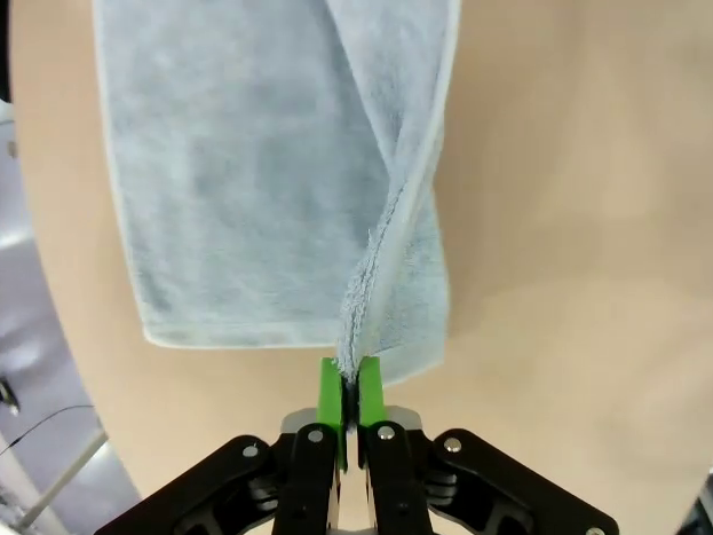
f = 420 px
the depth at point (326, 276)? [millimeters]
I'd say 248 mm.
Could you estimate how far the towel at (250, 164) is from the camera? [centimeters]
Estimated at 23.3 cm.
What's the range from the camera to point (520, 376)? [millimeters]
Roughly 248 mm.
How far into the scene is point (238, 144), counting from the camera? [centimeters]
About 23.1 cm from the camera.
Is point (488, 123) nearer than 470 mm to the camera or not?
yes
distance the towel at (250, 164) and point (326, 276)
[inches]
Roughly 3.2 in in a straight line.
